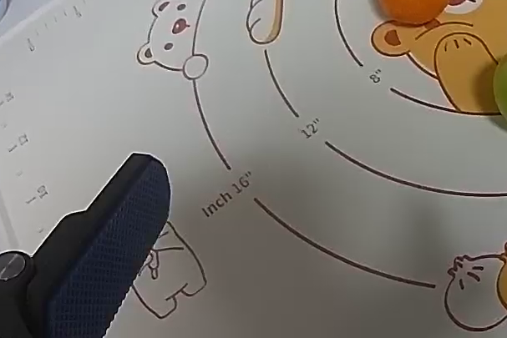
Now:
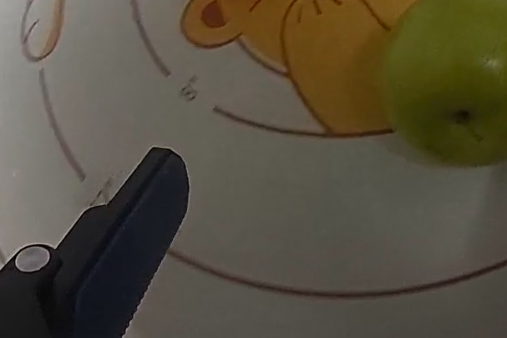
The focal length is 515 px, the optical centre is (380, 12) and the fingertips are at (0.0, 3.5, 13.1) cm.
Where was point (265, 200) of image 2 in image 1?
[416, 140]
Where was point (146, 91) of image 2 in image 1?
[347, 74]
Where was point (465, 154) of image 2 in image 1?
out of view
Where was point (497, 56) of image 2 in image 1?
out of view
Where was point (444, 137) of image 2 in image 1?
out of view
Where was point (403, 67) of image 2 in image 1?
[505, 73]
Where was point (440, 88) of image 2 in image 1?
out of view
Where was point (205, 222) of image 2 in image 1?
[376, 148]
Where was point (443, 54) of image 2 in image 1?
out of view
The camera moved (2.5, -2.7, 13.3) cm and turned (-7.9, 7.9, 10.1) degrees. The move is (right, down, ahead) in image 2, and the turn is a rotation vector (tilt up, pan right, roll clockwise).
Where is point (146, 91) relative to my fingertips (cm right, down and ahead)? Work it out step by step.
Match in image 1: (347, 74)
Lens distortion: too large to triangulate
Depth by eye ≈ 17.1 cm
Right of the camera ≈ -8.5 cm
Down from the camera ≈ 2.9 cm
Offset = (right, down, depth) - fingertips = (-8.5, 2.9, 17.1) - (0.0, 3.5, 13.1) = (-8.5, -0.6, 4.0) cm
Between the fingers? no
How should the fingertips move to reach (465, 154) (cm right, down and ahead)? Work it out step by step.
Match in image 1: out of view, so can't triangulate
Depth by eye ≈ 12.6 cm
Right of the camera ≈ 2.2 cm
Down from the camera ≈ 3.6 cm
Offset = (right, down, depth) - fingertips = (2.2, 3.6, 12.6) - (0.0, 3.5, 13.1) = (2.2, 0.1, -0.5) cm
Between the fingers? maybe
